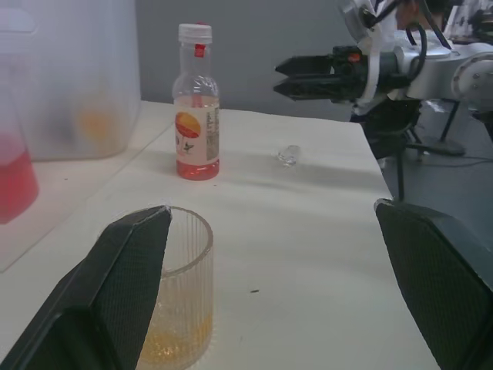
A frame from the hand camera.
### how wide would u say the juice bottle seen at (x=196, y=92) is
~0.057 metres

